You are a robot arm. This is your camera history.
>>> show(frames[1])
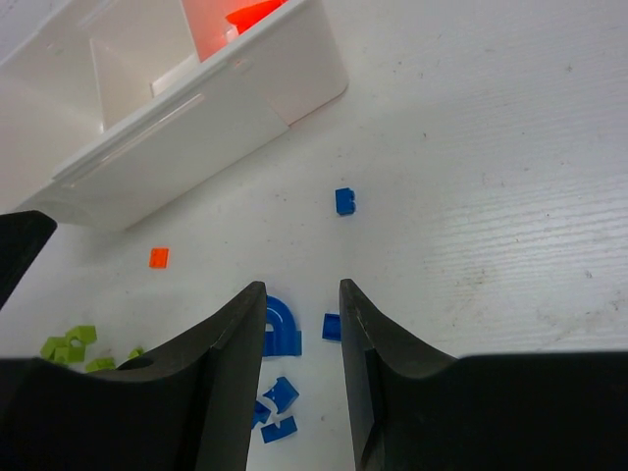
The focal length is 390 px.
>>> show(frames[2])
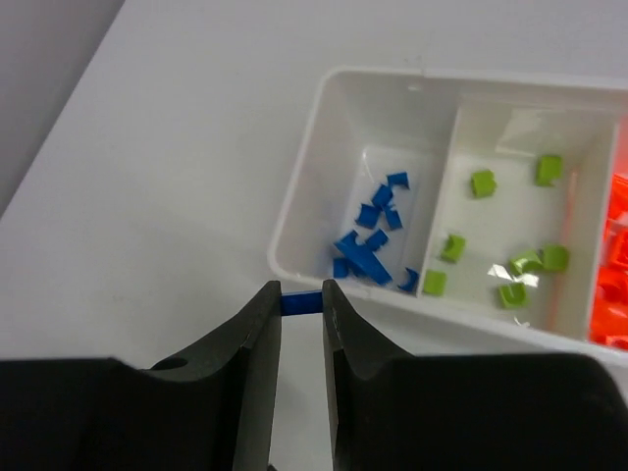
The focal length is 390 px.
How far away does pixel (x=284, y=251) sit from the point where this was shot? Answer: 9.5 in
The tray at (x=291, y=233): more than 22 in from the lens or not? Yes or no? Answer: no
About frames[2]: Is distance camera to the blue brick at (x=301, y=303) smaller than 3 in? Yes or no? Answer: no
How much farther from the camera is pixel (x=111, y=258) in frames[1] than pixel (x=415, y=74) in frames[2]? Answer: 4.2 in
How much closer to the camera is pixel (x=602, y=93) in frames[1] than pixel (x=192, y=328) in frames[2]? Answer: 4.9 in
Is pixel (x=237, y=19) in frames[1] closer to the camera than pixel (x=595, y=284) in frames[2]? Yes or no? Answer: no
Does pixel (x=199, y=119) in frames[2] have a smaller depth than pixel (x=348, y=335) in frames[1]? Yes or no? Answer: no
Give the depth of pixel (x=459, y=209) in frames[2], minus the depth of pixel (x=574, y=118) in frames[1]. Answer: 3.0 in
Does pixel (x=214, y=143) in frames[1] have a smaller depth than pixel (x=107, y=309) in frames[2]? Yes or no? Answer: yes
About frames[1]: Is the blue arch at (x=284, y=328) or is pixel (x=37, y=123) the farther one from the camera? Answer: pixel (x=37, y=123)
